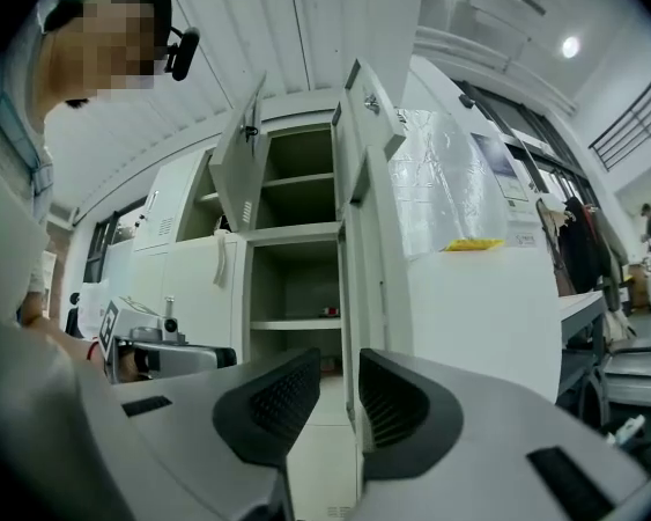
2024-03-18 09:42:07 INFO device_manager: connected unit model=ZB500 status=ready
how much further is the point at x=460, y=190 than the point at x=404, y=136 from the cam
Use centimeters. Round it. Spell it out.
Twenty-five centimetres.
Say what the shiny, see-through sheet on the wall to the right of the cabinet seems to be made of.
It seems to be made of clear plastic.
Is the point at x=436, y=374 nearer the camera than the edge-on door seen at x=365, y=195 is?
Yes.
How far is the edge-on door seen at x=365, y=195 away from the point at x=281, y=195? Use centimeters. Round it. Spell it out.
Forty-five centimetres.
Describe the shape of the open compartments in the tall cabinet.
The compartments are roughly rectangular.
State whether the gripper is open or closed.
Open
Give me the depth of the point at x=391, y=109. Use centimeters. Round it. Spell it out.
Twenty-two centimetres.
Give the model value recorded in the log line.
The model recorded in the log line is ZB500.
